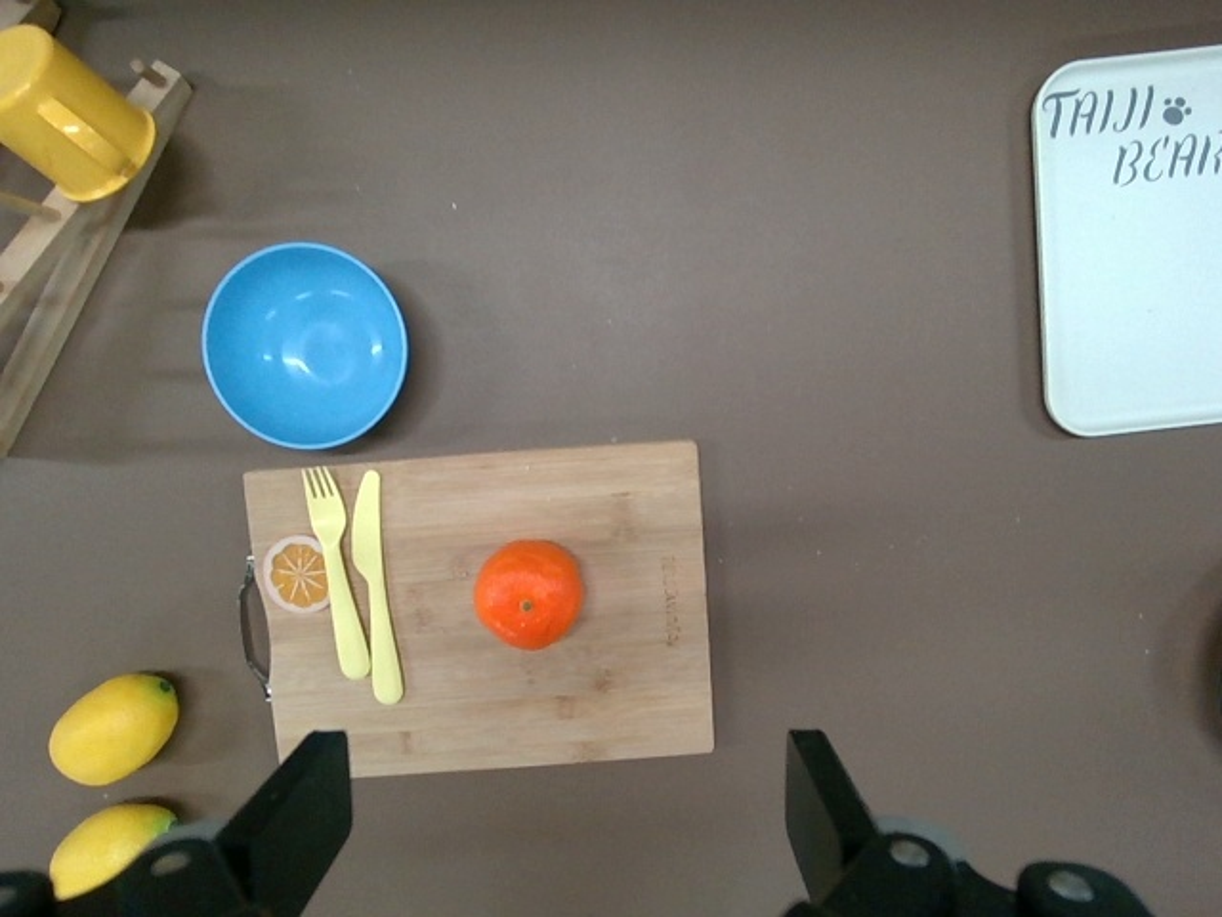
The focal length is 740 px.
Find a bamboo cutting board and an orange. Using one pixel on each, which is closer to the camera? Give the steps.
Bamboo cutting board: at (621, 688), depth: about 54.4 cm
Orange: at (527, 587), depth: about 47.9 cm
Compare the depths: 47.9 < 54.4
Closer: orange
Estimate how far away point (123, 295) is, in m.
0.52
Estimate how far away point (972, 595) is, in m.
0.56
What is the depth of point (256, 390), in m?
0.50
